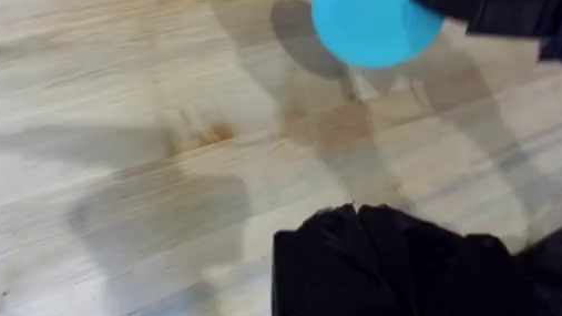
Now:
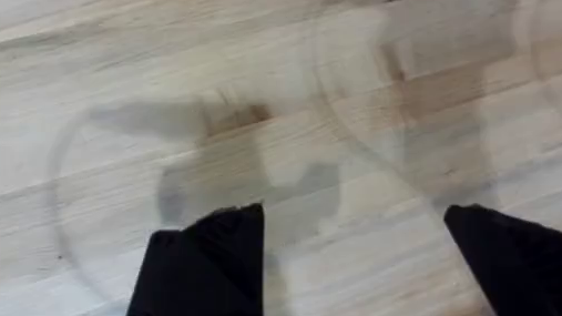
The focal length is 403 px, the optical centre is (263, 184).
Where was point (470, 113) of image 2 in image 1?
[414, 131]
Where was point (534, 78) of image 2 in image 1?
[463, 100]
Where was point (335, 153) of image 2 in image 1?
[295, 171]
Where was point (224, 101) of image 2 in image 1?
[185, 121]
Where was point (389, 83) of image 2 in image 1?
[342, 104]
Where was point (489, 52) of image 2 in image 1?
[426, 77]
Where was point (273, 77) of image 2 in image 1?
[234, 96]
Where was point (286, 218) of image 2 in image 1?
[250, 237]
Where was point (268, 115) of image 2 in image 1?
[230, 134]
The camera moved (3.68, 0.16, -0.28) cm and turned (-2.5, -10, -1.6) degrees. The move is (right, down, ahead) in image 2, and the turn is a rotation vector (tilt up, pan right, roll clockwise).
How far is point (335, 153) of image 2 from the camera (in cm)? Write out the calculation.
Match in image 1: (295, 171)
Lens distortion: small
Corrected for the turn = (295, 171) rotated by (2.5, 10, 1.6) degrees = (368, 155)
Disparity in x = 368 − 335 = 33 px
Pixels from centre = 368 − 263 = 105 px
Depth = (focal length × move right − pixels from centre × move ahead) ÷ disparity = (403 × 3.68 − 105 × (-0.28)) ÷ 33 = (1483.04 − (-29.4)) ÷ 33 = 1512.44 ÷ 33 = 45.8 cm
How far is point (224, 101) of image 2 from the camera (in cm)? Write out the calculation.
Match in image 1: (185, 121)
Lens distortion: small
Corrected for the turn = (185, 121) rotated by (2.5, 10, 1.6) degrees = (258, 103)
Disparity in x = 258 − 224 = 34 px
Pixels from centre = 258 − 263 = -5 px
Depth = (focal length × move right − pixels from centre × move ahead) ÷ disparity = (403 × 3.68 − (-5) × (-0.28)) ÷ 34 = (1483.04 − 1.4) ÷ 34 = 1481.64 ÷ 34 = 43.6 cm
